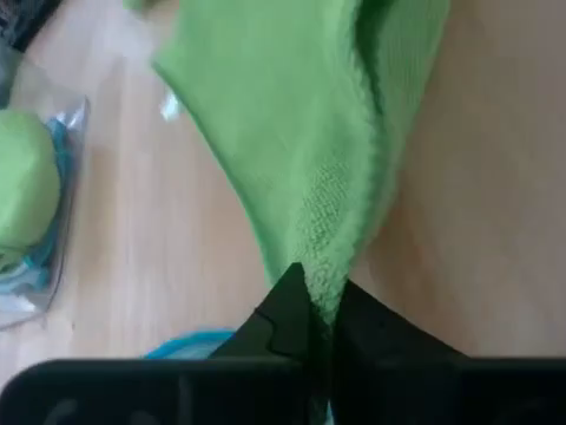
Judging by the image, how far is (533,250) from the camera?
12.0cm

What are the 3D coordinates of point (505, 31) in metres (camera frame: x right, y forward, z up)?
(0.085, 0.147, 0.070)

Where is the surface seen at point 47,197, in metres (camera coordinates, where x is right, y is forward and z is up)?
(-0.208, 0.331, 0.013)

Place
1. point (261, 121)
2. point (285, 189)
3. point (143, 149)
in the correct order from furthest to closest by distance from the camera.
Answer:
point (143, 149)
point (261, 121)
point (285, 189)

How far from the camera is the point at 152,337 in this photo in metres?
0.22

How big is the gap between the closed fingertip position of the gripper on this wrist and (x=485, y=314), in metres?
0.06

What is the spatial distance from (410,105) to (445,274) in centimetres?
6.6

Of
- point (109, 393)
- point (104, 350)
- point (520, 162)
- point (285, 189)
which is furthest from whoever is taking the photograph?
point (104, 350)

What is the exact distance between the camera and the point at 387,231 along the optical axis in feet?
0.50

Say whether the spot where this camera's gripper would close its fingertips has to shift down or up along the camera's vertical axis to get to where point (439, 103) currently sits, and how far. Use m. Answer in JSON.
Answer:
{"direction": "up", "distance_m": 0.064}

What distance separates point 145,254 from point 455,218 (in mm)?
191

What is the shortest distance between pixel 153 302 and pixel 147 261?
0.03 metres

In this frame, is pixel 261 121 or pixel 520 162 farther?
pixel 261 121

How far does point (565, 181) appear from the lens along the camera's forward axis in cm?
12.0

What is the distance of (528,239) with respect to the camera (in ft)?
0.40

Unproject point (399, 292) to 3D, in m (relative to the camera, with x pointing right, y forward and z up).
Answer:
(0.043, 0.141, -0.029)

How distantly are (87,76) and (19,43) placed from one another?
0.36 meters

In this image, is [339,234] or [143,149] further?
[143,149]

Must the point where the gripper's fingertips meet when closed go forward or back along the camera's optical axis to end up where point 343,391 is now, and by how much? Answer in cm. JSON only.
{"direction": "back", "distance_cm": 3.5}

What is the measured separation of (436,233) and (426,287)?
0.02 meters

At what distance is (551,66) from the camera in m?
0.13

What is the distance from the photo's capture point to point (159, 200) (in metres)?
0.26

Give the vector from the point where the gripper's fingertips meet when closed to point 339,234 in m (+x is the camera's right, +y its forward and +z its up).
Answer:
(0.008, 0.001, 0.014)

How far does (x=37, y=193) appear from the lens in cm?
32.4

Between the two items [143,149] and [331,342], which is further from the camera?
[143,149]

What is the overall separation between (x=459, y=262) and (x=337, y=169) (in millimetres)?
53

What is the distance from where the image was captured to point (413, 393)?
4.6 cm
